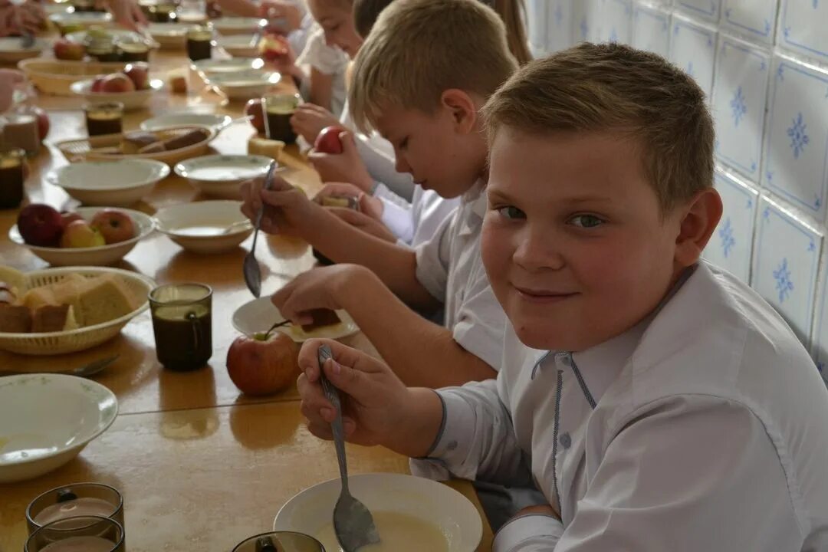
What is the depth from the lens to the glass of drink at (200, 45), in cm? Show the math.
Edge pixels: (199, 26), (199, 60)
Actual span parallel to the image plane ≈ 11.8 cm
Span in pixels = 60 − 26 = 34 px
Focal length ≈ 1050 px
Depth = focal length × actual span / span in pixels = 1050 × 11.8 / 34 = 364.4 cm
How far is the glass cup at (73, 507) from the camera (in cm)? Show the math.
Edge pixels: (25, 510), (123, 502)
Actual span parallel to the image plane ≈ 9.5 cm
Span in pixels = √((123 − 25)² + (510 − 502)²) = 98 px
Depth = focal length × actual span / span in pixels = 1050 × 9.5 / 98 = 101.8 cm
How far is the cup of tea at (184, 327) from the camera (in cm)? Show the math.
Edge pixels: (180, 282), (180, 371)
Actual span parallel to the image plane ≈ 12.5 cm
Span in pixels = 371 − 282 = 89 px
Depth = focal length × actual span / span in pixels = 1050 × 12.5 / 89 = 147.5 cm
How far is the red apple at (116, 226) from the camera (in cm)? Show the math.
Edge pixels: (91, 226), (135, 227)
Actual span parallel to the image plane ≈ 8.0 cm
Span in pixels = √((135 − 91)² + (227 − 226)²) = 44 px
Depth = focal length × actual span / span in pixels = 1050 × 8.0 / 44 = 190.9 cm
